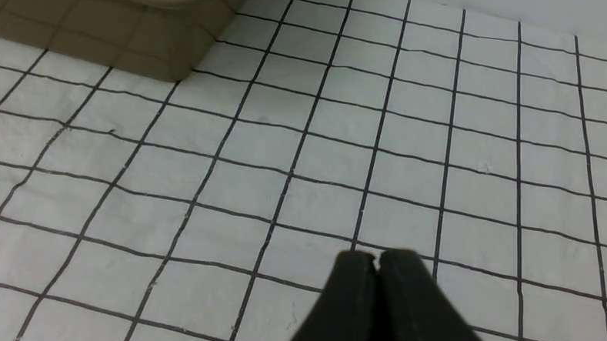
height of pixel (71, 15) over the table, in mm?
45
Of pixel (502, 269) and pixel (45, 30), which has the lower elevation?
pixel (502, 269)
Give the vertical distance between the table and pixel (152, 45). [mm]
36
